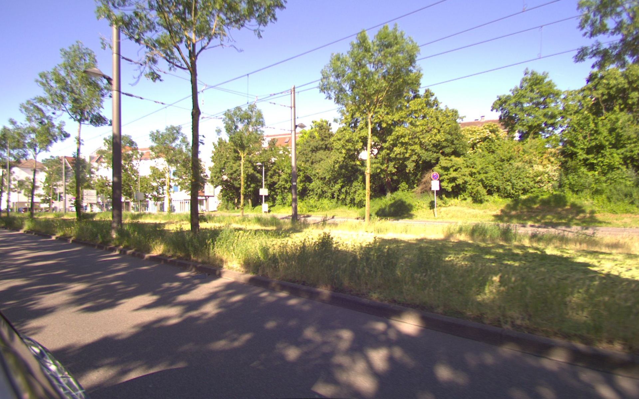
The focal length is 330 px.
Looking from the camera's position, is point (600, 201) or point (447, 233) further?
point (600, 201)

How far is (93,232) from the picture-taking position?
12269mm

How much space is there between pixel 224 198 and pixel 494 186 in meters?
39.3

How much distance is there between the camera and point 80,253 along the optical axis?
1025 cm

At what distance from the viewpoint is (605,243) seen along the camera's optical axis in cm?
957

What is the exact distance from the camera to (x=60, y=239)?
46.3ft

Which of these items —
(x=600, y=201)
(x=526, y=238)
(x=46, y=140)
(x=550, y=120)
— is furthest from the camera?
(x=550, y=120)

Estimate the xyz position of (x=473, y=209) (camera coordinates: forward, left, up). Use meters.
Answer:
(24.31, -11.63, -0.81)

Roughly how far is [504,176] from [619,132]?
648 centimetres

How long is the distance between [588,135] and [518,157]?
4.37 m

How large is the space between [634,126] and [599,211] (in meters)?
6.57

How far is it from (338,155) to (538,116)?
17.7 m

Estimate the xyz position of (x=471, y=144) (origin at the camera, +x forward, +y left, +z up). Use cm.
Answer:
(2699, -1272, 430)

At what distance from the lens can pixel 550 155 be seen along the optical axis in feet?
77.4

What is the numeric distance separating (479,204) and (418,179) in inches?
290

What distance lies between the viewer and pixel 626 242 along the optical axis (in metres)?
9.54

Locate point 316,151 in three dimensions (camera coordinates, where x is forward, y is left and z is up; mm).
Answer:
(45441, -237, 6241)

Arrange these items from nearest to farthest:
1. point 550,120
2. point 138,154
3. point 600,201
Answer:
point 600,201 → point 550,120 → point 138,154

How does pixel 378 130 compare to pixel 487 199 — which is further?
pixel 378 130

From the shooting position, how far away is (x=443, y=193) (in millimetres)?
26770

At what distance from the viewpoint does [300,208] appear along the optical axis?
38.8 metres

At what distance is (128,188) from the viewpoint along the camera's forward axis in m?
67.3
